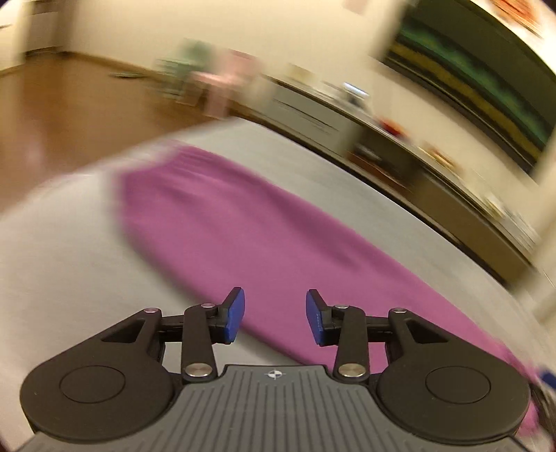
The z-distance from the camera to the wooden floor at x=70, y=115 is 1.06 meters.
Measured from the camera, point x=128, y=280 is 0.20 meters away.
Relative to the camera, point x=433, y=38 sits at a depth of 1.04 meters.
